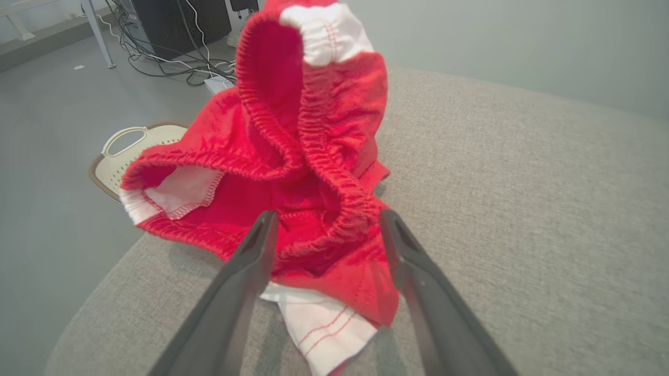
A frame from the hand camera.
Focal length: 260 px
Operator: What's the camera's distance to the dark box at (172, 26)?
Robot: 1281 mm
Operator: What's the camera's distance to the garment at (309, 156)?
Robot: 110 mm
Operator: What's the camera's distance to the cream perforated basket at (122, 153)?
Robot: 608 mm
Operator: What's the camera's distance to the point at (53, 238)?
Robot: 631 mm
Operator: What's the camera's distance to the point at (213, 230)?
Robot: 139 mm
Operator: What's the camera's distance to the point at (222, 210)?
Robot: 151 mm
